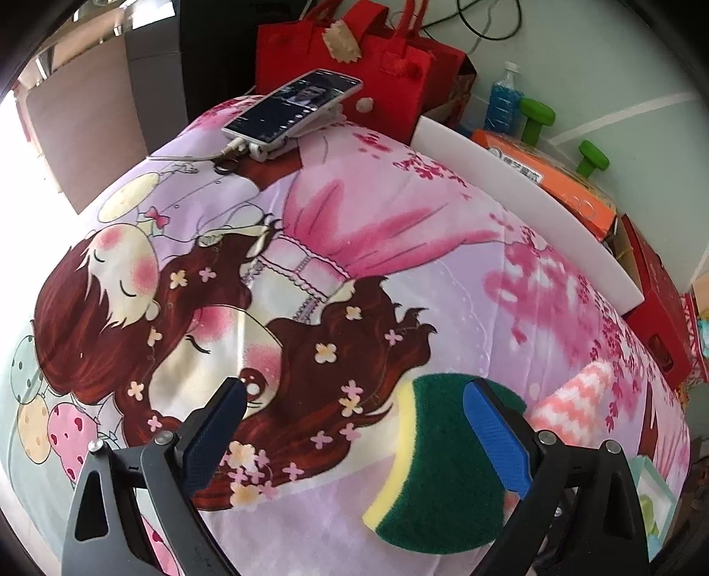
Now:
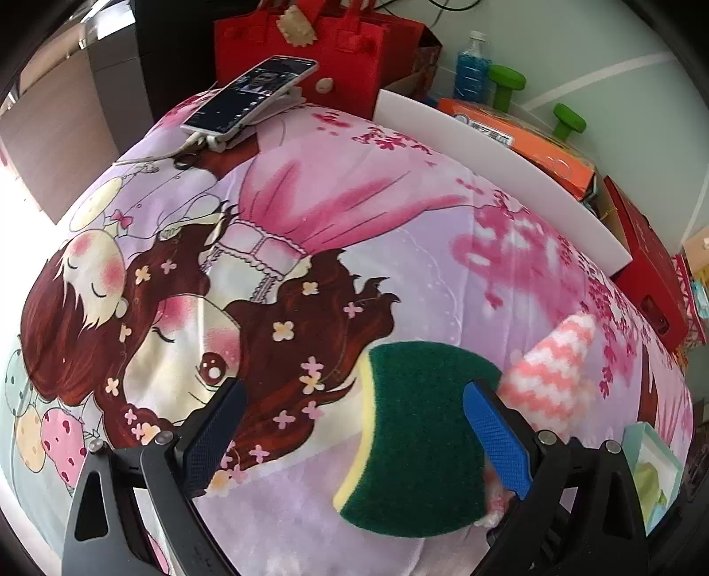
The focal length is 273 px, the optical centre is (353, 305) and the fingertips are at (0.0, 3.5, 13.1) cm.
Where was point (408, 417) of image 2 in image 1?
[445, 443]
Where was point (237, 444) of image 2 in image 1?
[270, 461]
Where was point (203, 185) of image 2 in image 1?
[245, 194]
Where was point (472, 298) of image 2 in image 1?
[500, 333]
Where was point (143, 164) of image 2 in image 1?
[181, 163]
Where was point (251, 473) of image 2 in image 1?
[283, 489]
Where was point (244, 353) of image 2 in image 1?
[285, 372]
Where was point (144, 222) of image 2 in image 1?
[182, 224]
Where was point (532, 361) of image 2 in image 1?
[563, 398]
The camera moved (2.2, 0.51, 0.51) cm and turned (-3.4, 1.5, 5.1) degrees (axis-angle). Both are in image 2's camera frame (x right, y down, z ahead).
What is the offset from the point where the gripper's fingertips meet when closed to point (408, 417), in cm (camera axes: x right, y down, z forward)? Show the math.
In image 1: (445, 443)
Lens distortion: too large to triangulate
Depth ≈ 11.4 cm
Right of the camera ≈ 2.5 cm
Down from the camera ≈ 5.0 cm
From the fingertips = (right, down, depth) - fingertips = (2.5, 5.0, 11.4) - (0.0, 3.5, 13.1) = (2.5, 1.5, -1.7) cm
Between the fingers? maybe
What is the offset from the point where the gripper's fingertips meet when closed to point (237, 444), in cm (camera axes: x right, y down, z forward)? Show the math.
In image 1: (270, 461)
Lens distortion: too large to triangulate
Depth ≈ 12.2 cm
Right of the camera ≈ -6.2 cm
Down from the camera ≈ 7.4 cm
From the fingertips = (right, down, depth) - fingertips = (-6.2, 7.4, 12.2) - (0.0, 3.5, 13.1) = (-6.2, 3.9, -0.9) cm
Between the fingers? no
